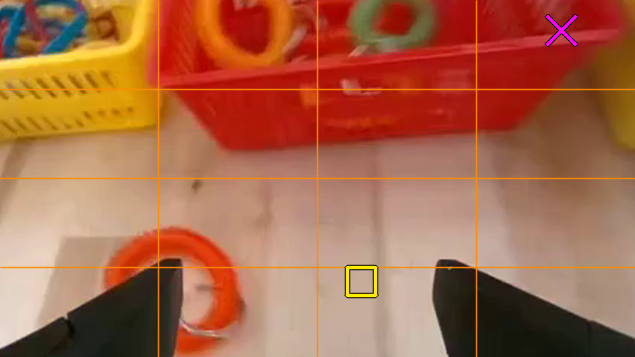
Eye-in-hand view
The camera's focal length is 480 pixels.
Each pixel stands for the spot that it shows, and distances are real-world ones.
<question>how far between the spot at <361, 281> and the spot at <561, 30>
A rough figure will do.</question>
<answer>114 millimetres</answer>
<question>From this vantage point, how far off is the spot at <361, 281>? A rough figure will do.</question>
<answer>176 millimetres</answer>
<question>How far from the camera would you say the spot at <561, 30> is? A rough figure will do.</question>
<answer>183 millimetres</answer>
